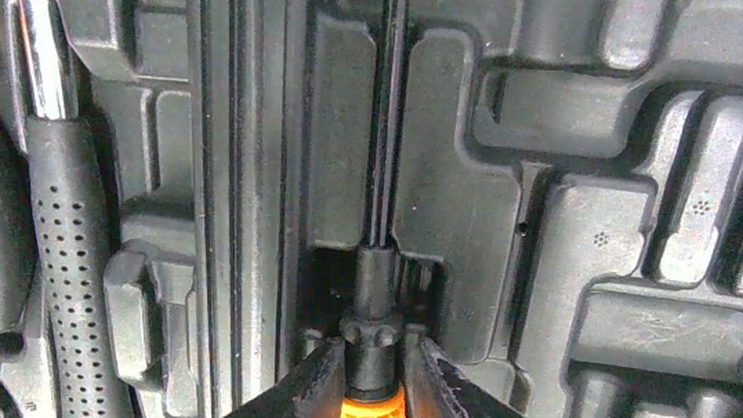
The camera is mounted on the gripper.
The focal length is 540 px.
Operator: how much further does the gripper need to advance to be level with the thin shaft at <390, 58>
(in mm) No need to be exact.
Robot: approximately 27 mm
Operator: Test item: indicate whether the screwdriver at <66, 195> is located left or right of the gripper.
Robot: left
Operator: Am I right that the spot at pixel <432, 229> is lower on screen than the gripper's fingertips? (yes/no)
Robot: no
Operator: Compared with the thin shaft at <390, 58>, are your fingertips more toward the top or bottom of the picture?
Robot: bottom
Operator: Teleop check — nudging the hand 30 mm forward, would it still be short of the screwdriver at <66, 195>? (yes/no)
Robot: no
